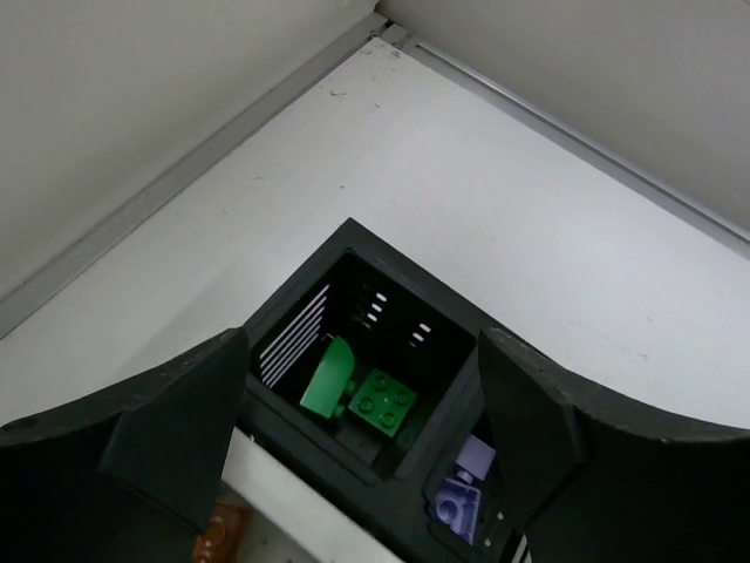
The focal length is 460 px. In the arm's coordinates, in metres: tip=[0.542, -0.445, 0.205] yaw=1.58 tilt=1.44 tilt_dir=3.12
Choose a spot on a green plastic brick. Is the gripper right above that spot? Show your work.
Green plastic brick: at (383, 401)
Spot straight below the gripper: (320, 451)
Gap right in the image ~ 0.035 m
Gap up in the image ~ 0.023 m
Image right, in the arm's axes = (cos(yaw), sin(yaw)) = (cos(1.58), sin(1.58)) = (-0.009, 1.000)
Image up, in the arm's axes = (-sin(yaw), cos(yaw)) = (-1.000, -0.009)
Move = gap right * image right + gap up * image up = 0.035 * (-0.009, 1.000) + 0.023 * (-1.000, -0.009) = (-0.023, 0.035) m
Target = tip + move = (0.542, -0.445) + (-0.023, 0.035) = (0.519, -0.410) m
Distance to move = sqrt((-0.023)**2 + 0.035**2) = 0.042 m
Lined up (within 0.02 m)? 0.042 >= 0.02, so no
